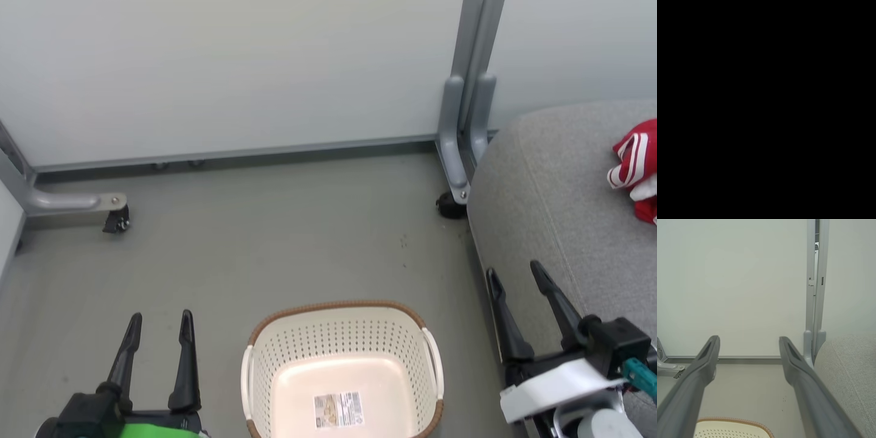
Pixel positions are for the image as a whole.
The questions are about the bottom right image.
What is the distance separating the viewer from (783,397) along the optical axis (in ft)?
2.365

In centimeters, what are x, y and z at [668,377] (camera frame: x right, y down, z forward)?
(-63.2, 32.3, 87.8)

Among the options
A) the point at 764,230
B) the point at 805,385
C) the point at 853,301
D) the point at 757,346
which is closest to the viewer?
the point at 805,385

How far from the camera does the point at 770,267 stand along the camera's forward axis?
71.1 centimetres

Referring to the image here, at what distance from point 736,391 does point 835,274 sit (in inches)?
28.95

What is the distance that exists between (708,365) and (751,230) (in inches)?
28.64

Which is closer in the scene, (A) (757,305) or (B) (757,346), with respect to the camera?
(A) (757,305)

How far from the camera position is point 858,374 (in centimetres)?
37.0

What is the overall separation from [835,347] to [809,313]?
0.325 meters

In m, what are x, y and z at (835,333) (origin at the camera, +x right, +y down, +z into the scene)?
(0.344, 0.027, 0.818)

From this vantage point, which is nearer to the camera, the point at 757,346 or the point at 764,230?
the point at 764,230

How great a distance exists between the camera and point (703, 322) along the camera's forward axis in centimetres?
84.6

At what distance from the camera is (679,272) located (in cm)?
73.1

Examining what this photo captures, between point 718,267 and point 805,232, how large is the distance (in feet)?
1.377

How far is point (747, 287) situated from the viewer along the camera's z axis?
2.467 feet

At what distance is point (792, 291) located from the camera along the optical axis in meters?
0.751

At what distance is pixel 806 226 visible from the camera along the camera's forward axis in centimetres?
64.2
